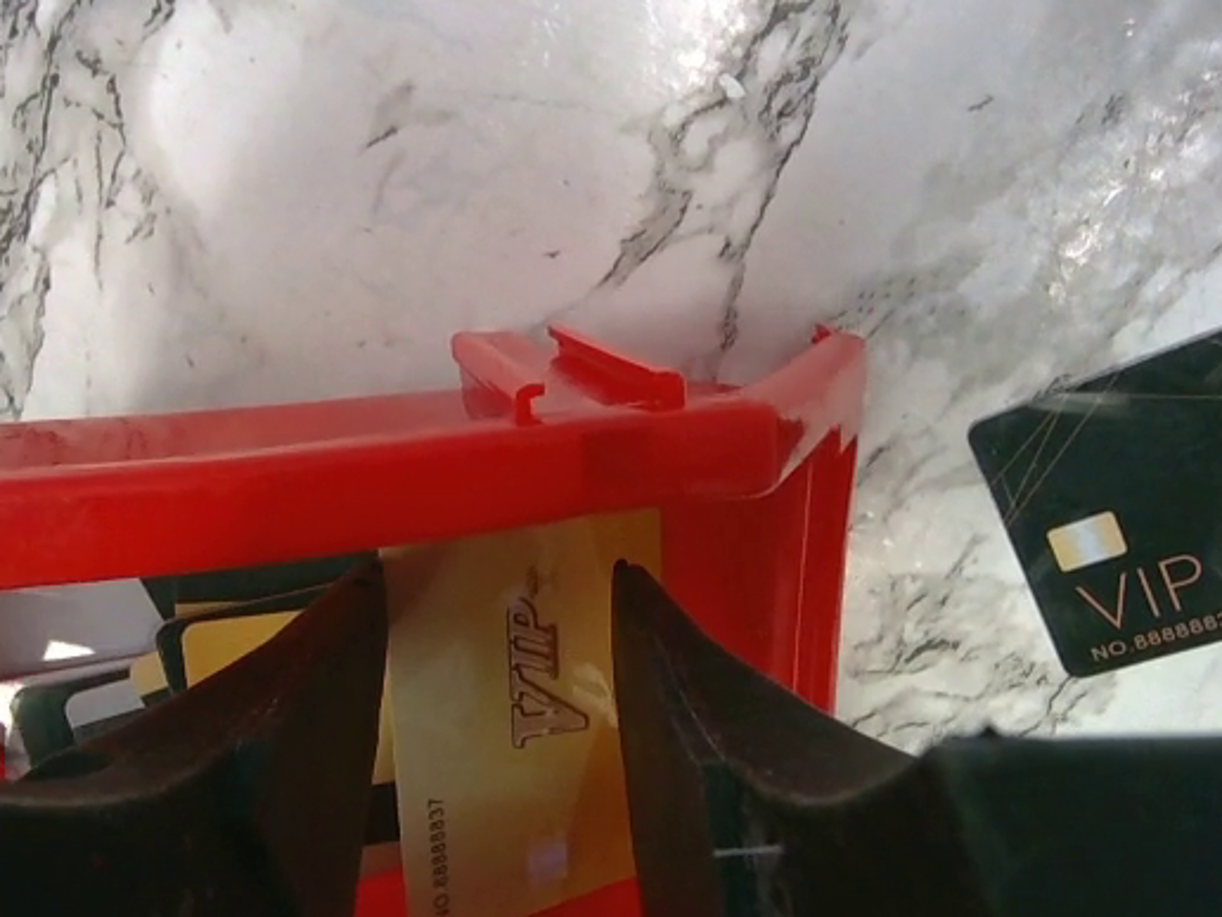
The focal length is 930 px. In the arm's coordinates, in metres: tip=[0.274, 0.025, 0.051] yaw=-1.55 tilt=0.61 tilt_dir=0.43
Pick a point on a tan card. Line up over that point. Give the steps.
Tan card: at (500, 669)
Going straight down, the gripper lands at: (509, 586)
Error right in the picture ~ -0.001 m
Error up in the picture ~ -0.014 m
Picture right, in the arm's axes = (cos(yaw), sin(yaw)) = (cos(-1.55), sin(-1.55)) = (0.021, -1.000)
Picture up, in the arm's axes = (-sin(yaw), cos(yaw)) = (1.000, 0.021)
Move = error right * picture right + error up * picture up = -0.001 * (0.021, -1.000) + (-0.014) * (1.000, 0.021) = (-0.014, 0.001) m
Target = tip + move = (0.274, 0.025) + (-0.014, 0.001) = (0.260, 0.026) m
Length of the move = sqrt((-0.014)**2 + 0.001**2) = 0.014 m
Already lined up (within 0.02 m)? 0.014 < 0.02, so yes
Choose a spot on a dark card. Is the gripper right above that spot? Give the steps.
Dark card: at (1142, 479)
Going straight down, the gripper lands at: (509, 586)
Error right in the picture ~ 0.101 m
Error up in the picture ~ 0.013 m
Picture right, in the arm's axes = (cos(yaw), sin(yaw)) = (cos(-1.55), sin(-1.55)) = (0.021, -1.000)
Picture up, in the arm's axes = (-sin(yaw), cos(yaw)) = (1.000, 0.021)
Move = error right * picture right + error up * picture up = 0.101 * (0.021, -1.000) + 0.013 * (1.000, 0.021) = (0.015, -0.101) m
Target = tip + move = (0.274, 0.025) + (0.015, -0.101) = (0.289, -0.076) m
Length of the move = sqrt(0.015**2 + (-0.101)**2) = 0.102 m
Lined up (within 0.02 m)? 0.102 >= 0.02, so no
